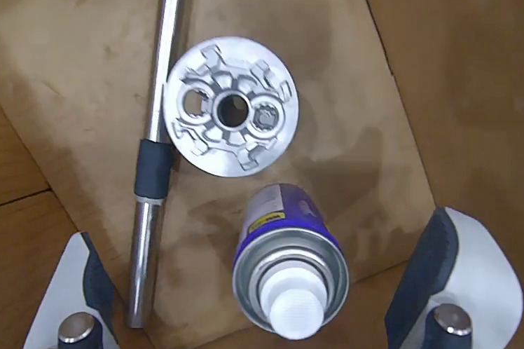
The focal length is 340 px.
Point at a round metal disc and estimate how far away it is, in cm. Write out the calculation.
Pixel: (230, 97)
Edges: (230, 37), (230, 176)
Span in the image = 176 - 37 = 139 px
Physical span ~ 6.2 cm
Depth = focal length * physical span / span in the image = 340 * 6.2 / 139 = 15.2 cm
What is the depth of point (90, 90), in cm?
20.1
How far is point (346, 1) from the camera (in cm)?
18.7
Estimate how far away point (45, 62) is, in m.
0.195
